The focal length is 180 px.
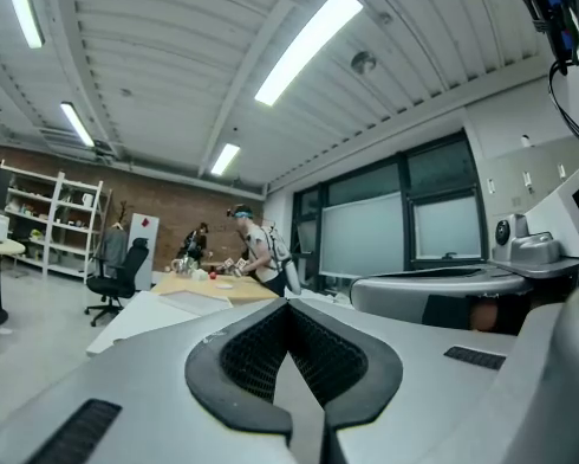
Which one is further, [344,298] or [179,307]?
[344,298]

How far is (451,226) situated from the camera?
65.40 inches

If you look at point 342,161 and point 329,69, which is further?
point 342,161

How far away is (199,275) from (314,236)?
251.0 centimetres

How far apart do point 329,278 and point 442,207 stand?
2.14 m

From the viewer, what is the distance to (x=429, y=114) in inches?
57.76

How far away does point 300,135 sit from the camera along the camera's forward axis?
8.235 feet

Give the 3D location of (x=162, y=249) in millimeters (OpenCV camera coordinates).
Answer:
(-2892, 454, 3596)

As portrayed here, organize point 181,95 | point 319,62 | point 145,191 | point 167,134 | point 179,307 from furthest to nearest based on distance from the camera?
1. point 145,191
2. point 167,134
3. point 181,95
4. point 319,62
5. point 179,307

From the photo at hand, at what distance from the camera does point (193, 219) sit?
13.159ft

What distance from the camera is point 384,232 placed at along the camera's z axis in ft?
7.88

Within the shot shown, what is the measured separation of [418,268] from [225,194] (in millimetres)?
4386

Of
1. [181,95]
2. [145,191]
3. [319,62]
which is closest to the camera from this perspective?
[319,62]

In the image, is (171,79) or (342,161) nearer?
(171,79)

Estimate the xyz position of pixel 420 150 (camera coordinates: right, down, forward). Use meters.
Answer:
(1.805, -1.063, 1.987)

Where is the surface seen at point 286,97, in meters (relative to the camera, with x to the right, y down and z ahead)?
(-0.028, -1.572, 1.759)

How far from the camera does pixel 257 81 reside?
1.52 meters

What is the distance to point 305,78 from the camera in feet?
4.82

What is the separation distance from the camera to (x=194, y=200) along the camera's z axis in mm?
4032

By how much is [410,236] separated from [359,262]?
90.8 cm

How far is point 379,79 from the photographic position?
53.32 inches

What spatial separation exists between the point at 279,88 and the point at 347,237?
2399 millimetres

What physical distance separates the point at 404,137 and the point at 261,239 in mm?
2179
